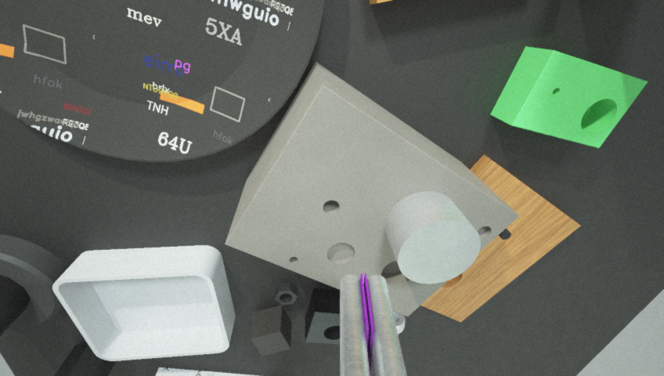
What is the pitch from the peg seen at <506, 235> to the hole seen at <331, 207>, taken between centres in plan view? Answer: 6 in
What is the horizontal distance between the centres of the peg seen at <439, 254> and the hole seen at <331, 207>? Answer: 2 in
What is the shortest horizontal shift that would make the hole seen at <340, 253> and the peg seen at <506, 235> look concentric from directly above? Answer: 6 in
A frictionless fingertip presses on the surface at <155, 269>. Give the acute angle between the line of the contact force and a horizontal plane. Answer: 0 degrees
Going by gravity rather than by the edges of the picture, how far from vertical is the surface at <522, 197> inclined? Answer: 90 degrees
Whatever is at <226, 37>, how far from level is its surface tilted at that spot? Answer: 0 degrees
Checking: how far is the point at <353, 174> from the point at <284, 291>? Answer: 7 in
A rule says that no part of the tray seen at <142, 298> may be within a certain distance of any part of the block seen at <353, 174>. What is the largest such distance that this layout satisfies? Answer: 3 in
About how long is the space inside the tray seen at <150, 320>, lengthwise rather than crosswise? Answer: 4 in
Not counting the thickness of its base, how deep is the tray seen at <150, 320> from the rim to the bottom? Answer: 1 in
